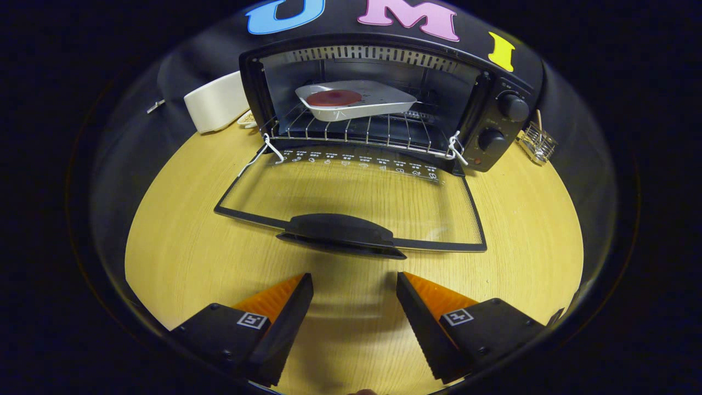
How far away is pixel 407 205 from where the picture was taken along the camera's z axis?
0.199m

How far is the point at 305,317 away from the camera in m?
0.126

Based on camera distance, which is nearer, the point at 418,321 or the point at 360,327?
the point at 418,321

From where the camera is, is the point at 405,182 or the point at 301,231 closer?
the point at 301,231

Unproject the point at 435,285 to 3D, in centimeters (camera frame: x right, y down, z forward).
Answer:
(6.0, 6.9, 11.3)

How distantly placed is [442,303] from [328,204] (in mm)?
156

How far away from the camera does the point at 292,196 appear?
0.201 m

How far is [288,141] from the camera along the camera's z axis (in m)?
0.216

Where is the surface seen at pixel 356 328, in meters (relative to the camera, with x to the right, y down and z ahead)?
(0.001, 0.125, 0.123)

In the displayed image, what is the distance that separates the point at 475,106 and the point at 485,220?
16.3cm

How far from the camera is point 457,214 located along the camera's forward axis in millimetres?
193

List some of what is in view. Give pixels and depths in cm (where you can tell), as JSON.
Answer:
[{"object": "white tray", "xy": [356, 101], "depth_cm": 20.0}, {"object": "wire rack", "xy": [356, 131]}, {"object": "wooden tabletop", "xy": [181, 247]}, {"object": "door handle", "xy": [340, 232], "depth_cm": 13.6}, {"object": "round reddish food", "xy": [334, 99], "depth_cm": 20.2}]

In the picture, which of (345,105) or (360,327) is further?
(345,105)

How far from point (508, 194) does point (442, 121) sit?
0.580 ft

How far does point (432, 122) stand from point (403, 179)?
136mm

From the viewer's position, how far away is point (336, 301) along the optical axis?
138 millimetres

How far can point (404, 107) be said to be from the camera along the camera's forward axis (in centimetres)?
20.1

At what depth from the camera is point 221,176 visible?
22.3cm
